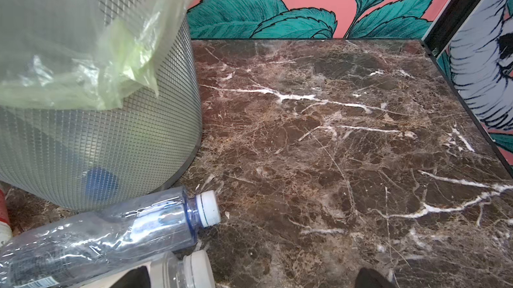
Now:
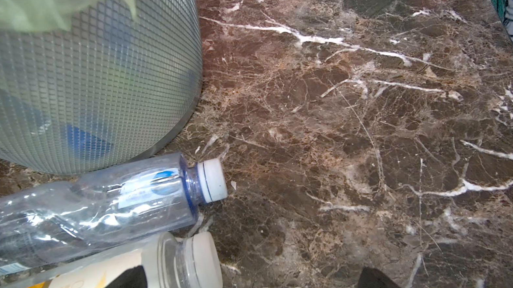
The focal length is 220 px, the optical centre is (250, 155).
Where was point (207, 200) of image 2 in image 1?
[204, 224]
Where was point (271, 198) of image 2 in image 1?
[258, 224]
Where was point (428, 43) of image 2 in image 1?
[384, 95]
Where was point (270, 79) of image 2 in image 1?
[256, 129]
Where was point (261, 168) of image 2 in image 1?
[250, 200]
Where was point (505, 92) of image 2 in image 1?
[452, 130]
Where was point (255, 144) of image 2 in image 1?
[244, 180]
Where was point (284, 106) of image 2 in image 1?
[268, 149]
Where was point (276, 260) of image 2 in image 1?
[264, 279]
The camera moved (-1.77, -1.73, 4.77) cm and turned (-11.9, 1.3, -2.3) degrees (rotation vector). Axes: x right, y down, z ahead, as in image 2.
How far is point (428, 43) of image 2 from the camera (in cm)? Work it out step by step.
Match in image 1: (384, 95)
Lens distortion: small, but non-square pixels can throw off triangulation
Depth by eye ≈ 28.3 cm
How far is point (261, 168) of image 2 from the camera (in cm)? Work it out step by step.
Match in image 1: (250, 200)
Lens distortion: small
Without the rotation = (250, 200) rotated by (11.9, -1.3, 2.3) degrees = (244, 154)
Disparity in x = 244 − 261 = -17 px
Pixels from centre = 244 − 250 = -6 px
Depth = (focal length × move right − pixels from centre × move ahead) ÷ disparity = (220 × (-1.77) − (-6) × 4.77) ÷ (-17) = (-389.4 − (-28.62)) ÷ (-17) = -360.78 ÷ (-17) = 21.2 cm
